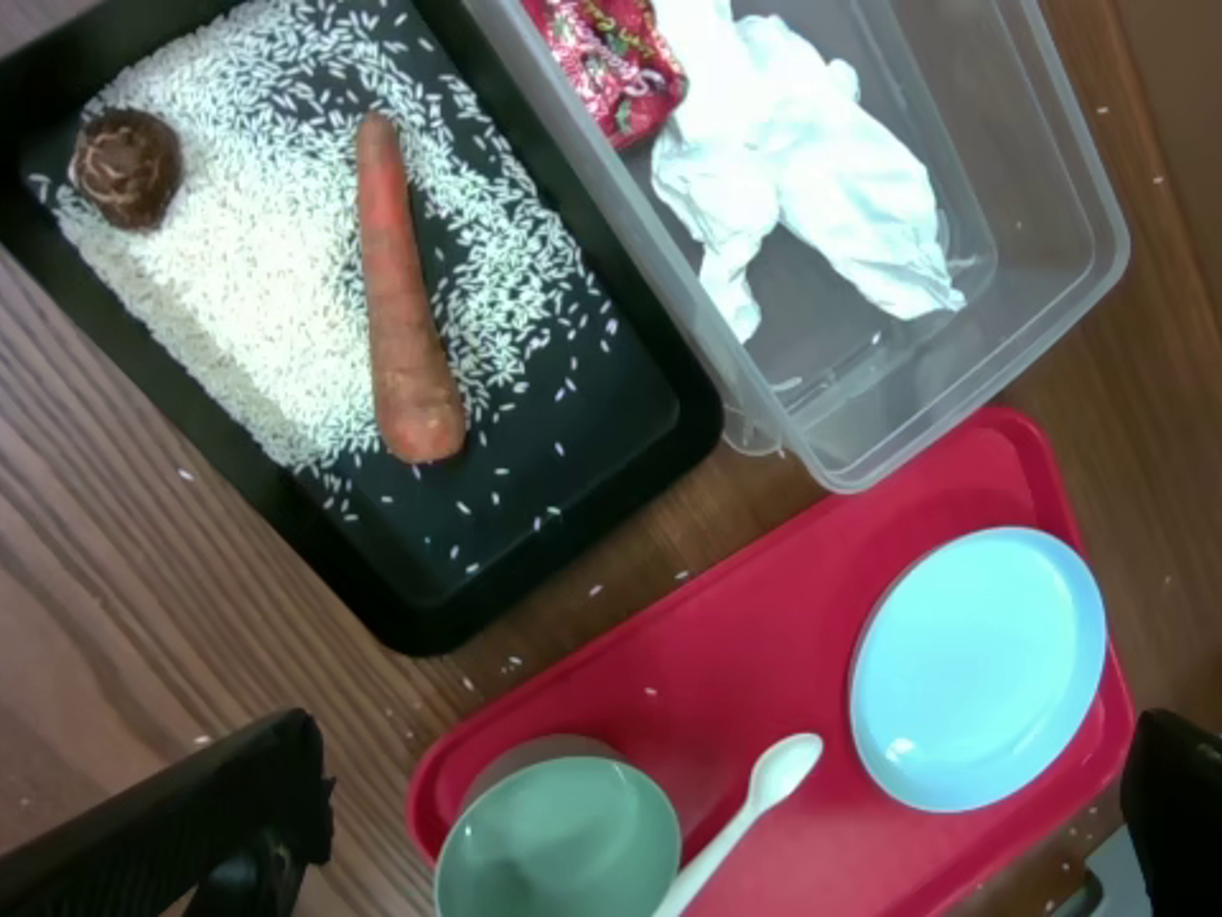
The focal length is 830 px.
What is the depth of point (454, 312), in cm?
37.3
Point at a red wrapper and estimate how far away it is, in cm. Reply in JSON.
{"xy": [640, 87], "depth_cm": 35.4}
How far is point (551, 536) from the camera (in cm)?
40.8
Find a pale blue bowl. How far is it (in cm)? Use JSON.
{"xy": [978, 661], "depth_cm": 51.9}
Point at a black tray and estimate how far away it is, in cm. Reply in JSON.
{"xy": [640, 429], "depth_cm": 41.5}
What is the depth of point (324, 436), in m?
0.365
